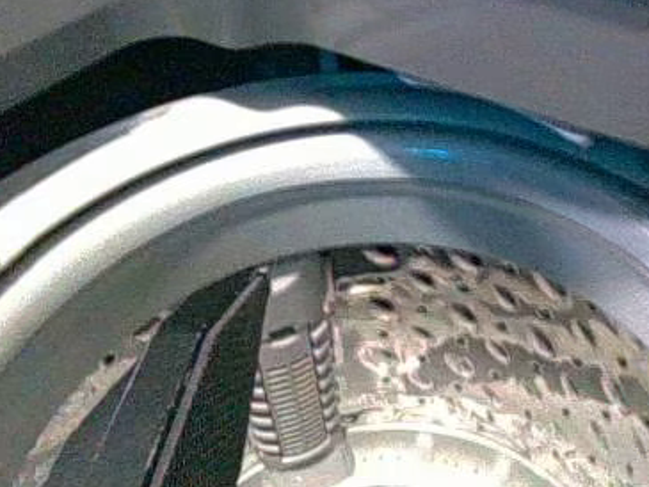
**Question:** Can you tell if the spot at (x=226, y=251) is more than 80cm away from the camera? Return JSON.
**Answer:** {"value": false}

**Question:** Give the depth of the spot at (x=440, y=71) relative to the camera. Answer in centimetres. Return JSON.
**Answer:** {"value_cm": 30.8}

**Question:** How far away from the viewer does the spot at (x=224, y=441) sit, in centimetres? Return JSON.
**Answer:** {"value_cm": 9.0}

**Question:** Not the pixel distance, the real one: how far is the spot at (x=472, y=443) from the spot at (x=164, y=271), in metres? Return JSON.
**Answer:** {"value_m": 0.313}

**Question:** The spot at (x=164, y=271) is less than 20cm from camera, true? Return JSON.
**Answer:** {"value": false}

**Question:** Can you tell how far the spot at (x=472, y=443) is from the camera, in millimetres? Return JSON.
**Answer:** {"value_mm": 585}

